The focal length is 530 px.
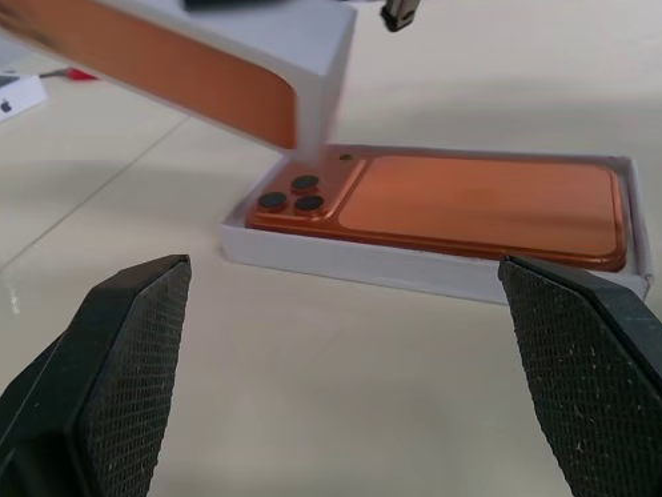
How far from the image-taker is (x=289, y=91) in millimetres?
179

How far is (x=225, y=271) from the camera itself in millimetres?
244

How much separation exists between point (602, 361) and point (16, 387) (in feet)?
0.24

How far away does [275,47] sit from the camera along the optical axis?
0.16 metres

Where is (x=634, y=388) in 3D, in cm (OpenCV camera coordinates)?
(3.6, 1.7, 6.6)

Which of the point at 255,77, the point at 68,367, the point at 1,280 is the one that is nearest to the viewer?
the point at 68,367

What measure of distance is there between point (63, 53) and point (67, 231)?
10.9cm

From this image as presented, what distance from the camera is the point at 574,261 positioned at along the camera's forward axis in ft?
0.65

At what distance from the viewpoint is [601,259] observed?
197 mm

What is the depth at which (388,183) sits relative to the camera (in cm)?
25.5

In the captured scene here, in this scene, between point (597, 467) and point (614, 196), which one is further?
point (614, 196)

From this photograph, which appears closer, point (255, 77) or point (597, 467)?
point (597, 467)

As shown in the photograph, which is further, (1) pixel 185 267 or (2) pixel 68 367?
(1) pixel 185 267

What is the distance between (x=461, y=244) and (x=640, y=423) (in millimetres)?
148

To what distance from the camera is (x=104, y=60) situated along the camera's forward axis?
0.21 m

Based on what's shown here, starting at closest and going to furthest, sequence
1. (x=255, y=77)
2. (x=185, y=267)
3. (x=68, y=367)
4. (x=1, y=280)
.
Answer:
(x=68, y=367) < (x=185, y=267) < (x=255, y=77) < (x=1, y=280)

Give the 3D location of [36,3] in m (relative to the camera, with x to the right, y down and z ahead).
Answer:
(-0.110, -0.092, 0.184)

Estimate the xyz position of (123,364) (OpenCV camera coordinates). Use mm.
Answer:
(-27, 15, 67)

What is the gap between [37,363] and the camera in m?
0.06

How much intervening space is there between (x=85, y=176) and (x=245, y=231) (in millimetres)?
176

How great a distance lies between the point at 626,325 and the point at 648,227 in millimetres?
193

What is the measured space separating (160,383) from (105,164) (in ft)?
1.06

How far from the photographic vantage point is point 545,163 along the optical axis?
256 millimetres
